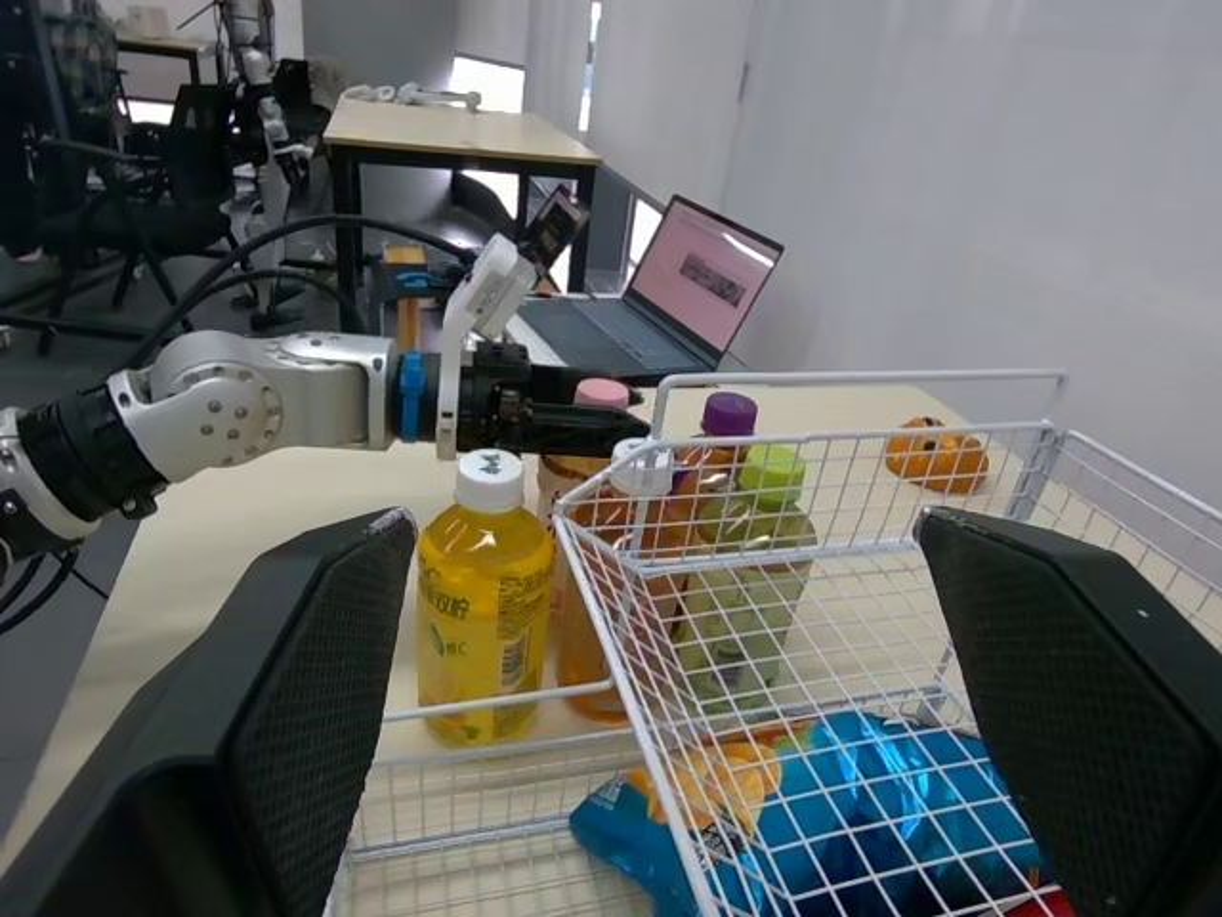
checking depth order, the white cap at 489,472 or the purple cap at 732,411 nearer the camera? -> white cap
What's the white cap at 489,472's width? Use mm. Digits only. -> 27
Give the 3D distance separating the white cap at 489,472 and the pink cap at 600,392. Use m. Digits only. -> 0.103
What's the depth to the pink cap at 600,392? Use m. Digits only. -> 0.400
